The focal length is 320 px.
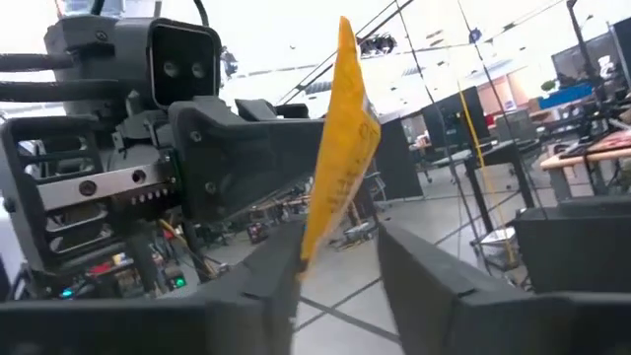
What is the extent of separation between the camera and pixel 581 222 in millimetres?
1738

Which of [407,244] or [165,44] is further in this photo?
[165,44]

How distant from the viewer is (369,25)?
463.0cm

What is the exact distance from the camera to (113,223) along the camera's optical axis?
5.18 inches

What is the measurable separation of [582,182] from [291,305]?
2.816m

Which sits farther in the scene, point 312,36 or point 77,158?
point 312,36

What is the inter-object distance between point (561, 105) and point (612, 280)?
10.695ft

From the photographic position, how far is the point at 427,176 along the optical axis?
229.62 inches

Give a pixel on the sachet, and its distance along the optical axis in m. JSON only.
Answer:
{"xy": [339, 148], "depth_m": 0.097}

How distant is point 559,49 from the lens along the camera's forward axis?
177.84 inches

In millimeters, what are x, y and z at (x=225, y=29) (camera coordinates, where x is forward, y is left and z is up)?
(3839, 1058, 1816)

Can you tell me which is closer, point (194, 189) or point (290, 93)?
point (194, 189)

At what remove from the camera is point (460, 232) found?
373.5 centimetres

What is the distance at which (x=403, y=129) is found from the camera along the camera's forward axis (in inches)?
208.24

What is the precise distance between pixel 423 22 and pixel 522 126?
2.770 m

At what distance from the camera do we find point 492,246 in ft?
9.440

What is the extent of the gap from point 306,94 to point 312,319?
3.249m

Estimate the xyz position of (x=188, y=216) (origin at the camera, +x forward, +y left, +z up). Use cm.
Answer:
(15.0, 5.8, -1.7)
